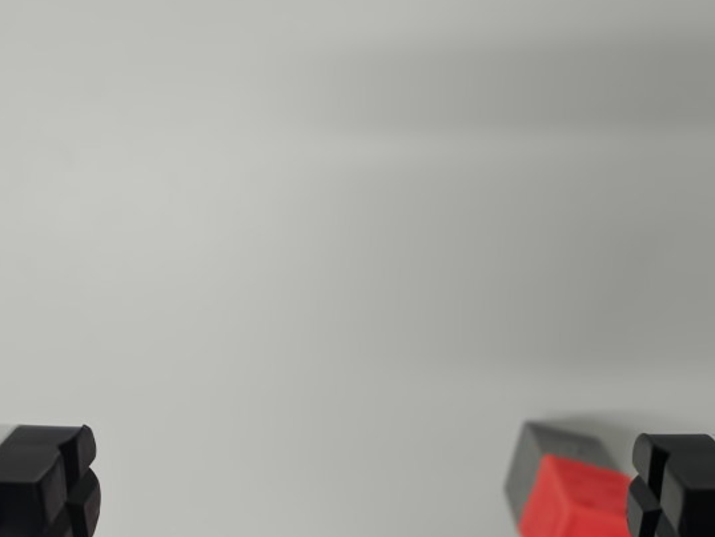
**Question:** What's the z-distance of the spot at pixel (312, 480) from the camera? Give it in m. Number only.
**Answer:** 0.476

**Question:** Distance from camera: which is greater, the red cube located at (582, 521) or the pale tabletop located at (369, 213)?
**Answer:** pale tabletop

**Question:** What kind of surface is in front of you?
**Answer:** It's a plain, pale grey surface, with soft shadows across part of it.

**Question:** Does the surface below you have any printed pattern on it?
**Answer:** No, it looks smooth and plain, with only soft bands of shadow and light.

**Question:** Depth to the spot at pixel (321, 107), please. Give it in m. Number only.
**Answer:** 0.417

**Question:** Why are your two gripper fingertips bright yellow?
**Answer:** They aren't yellow; the gripper fingertips I can see are black.

**Question:** Please report the distance between the lens and the grey block located at (535, 461). Give it in m. Number only.
**Answer:** 0.420

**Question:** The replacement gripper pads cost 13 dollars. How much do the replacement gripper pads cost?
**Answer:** The replacement gripper pads cost 13 dollars.

